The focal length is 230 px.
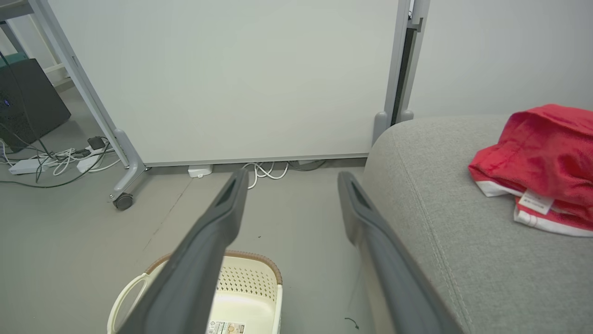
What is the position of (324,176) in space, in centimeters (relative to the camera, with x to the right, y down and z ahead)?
(11.5, 4.3, 86.7)

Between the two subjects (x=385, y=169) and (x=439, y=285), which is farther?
(x=385, y=169)

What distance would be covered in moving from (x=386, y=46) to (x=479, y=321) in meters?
0.637

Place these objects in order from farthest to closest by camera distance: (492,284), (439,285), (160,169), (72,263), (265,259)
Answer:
(160,169) > (72,263) > (265,259) > (439,285) > (492,284)

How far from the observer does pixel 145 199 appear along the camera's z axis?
862 mm

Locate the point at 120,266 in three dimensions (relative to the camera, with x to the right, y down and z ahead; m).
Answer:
(-0.507, 0.293, 0.643)

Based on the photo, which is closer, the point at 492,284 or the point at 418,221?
the point at 492,284

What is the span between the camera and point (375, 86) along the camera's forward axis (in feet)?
2.236

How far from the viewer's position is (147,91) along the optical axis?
0.732 m

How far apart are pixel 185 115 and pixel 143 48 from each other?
0.744ft

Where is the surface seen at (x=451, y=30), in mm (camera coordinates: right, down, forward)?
(416, -356, 573)

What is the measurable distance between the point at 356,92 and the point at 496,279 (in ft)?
1.961

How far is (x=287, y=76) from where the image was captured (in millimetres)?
678

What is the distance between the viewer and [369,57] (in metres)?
0.631

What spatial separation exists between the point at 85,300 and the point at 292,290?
0.551 meters

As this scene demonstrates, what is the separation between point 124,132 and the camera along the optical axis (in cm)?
83.6

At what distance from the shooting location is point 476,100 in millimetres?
680

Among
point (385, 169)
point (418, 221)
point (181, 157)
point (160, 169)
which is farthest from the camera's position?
point (160, 169)

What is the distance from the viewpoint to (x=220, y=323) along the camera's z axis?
1.628ft

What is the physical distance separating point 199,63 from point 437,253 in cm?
73.1

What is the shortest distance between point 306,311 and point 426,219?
0.376m

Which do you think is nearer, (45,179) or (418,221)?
(418,221)

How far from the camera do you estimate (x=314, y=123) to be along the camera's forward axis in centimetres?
76.8
